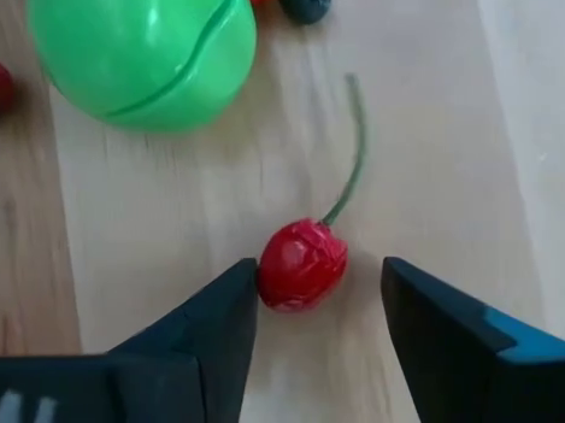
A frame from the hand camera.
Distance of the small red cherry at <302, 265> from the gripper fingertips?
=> About 2 cm.
